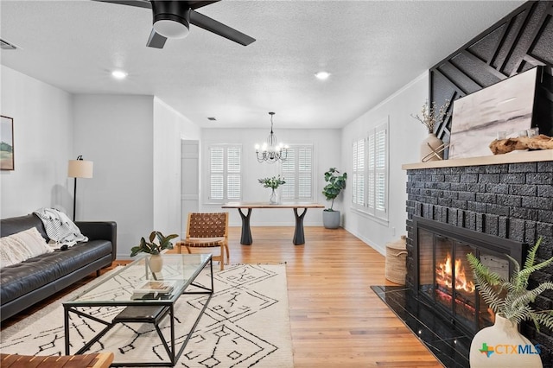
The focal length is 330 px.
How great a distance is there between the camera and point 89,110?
16.8 feet

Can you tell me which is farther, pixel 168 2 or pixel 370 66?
pixel 370 66

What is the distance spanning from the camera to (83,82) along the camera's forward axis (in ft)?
14.6

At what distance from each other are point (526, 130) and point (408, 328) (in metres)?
1.79

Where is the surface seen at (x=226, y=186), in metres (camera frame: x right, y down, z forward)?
(-1.31, 0.06, 8.69)

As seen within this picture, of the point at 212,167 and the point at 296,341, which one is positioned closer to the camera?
the point at 296,341

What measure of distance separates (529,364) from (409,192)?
7.17 ft

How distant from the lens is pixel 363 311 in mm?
3162

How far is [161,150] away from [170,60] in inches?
86.9

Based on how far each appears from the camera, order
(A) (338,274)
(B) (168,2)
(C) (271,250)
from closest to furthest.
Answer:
1. (B) (168,2)
2. (A) (338,274)
3. (C) (271,250)

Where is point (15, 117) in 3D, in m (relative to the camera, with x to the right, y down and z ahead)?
(-3.13, -0.80, 3.96)

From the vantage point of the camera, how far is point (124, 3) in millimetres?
1845

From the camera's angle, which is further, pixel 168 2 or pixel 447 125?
pixel 447 125

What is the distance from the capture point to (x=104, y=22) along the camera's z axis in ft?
8.88

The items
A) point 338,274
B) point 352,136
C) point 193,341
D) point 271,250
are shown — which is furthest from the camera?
point 352,136

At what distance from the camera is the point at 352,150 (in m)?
7.62

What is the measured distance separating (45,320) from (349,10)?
366 cm

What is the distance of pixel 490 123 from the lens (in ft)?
8.96

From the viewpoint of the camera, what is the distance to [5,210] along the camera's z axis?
3824 millimetres

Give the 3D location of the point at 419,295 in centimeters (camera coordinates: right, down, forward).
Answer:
(150, 117, 345)

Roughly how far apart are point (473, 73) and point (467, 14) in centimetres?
71

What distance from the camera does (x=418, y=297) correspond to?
3.44 meters

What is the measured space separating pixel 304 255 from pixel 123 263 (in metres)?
2.81
